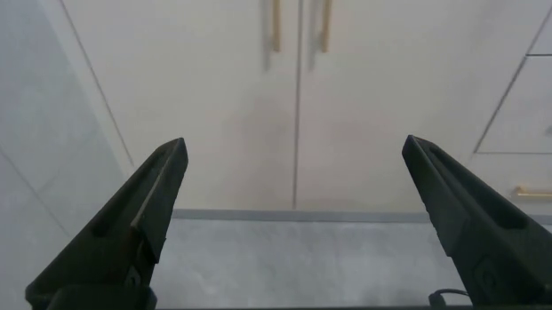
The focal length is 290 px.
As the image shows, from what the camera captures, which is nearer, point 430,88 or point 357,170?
point 430,88

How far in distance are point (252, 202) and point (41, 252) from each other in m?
0.461

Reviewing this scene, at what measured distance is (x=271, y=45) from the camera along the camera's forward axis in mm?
527

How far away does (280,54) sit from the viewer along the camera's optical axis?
0.537 m

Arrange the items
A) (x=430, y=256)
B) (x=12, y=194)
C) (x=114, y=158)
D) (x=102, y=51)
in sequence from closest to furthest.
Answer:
1. (x=12, y=194)
2. (x=102, y=51)
3. (x=114, y=158)
4. (x=430, y=256)

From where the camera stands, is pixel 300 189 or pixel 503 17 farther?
pixel 300 189

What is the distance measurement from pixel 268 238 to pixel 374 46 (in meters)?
0.595

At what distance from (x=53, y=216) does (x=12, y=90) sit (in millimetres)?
226

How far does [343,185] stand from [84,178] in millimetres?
599

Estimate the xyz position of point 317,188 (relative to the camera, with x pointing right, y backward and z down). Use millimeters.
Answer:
(111, -775, 90)

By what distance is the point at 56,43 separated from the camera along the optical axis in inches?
19.15

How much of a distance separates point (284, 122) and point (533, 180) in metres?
0.684

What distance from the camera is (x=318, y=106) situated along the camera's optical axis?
0.609 meters

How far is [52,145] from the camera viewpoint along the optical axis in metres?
0.496

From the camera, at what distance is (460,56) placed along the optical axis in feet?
1.774

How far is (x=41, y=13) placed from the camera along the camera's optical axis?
1.501 feet

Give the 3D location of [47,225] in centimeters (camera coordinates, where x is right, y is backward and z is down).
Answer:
(-40.0, -50.0, 12.3)

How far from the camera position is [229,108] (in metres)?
0.611

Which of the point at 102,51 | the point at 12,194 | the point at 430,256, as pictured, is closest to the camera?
the point at 12,194

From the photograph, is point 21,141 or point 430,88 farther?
point 430,88

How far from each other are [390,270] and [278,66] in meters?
0.621

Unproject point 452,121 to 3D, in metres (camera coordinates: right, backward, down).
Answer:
(0.386, -0.635, -0.074)

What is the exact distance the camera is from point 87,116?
57.6 centimetres
